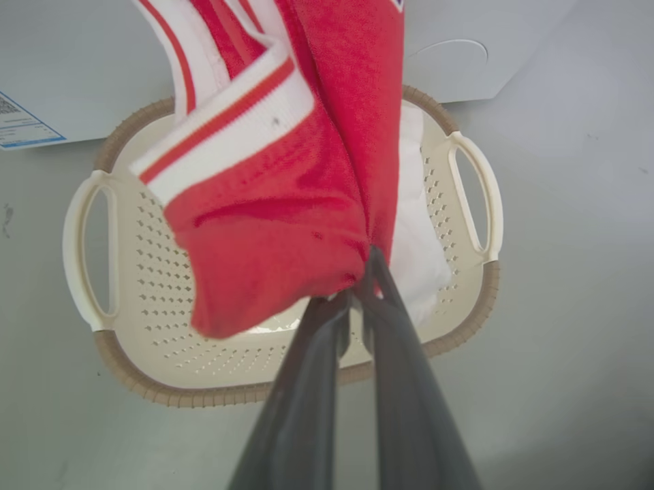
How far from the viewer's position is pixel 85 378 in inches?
15.35

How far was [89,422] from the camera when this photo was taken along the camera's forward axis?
1.257 ft

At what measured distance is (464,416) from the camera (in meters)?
0.371

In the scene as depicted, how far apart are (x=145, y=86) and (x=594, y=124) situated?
603 mm

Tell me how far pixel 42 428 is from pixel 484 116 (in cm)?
66.8

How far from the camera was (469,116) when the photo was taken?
46.2 centimetres

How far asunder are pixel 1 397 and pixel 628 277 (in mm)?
774

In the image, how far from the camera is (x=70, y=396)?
0.387 metres

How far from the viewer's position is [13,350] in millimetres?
393

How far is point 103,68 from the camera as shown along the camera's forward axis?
300 mm

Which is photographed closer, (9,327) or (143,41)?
(143,41)

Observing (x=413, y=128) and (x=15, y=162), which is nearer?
(x=413, y=128)

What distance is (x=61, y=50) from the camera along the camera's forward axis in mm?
274

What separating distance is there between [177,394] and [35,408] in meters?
0.276

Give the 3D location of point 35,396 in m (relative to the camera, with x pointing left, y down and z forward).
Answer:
(0.317, 0.165, 0.386)

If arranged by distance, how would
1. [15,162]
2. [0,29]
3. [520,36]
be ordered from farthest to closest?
[15,162] → [520,36] → [0,29]

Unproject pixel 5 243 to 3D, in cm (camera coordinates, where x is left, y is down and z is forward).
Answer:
(37.2, -0.1, 41.2)
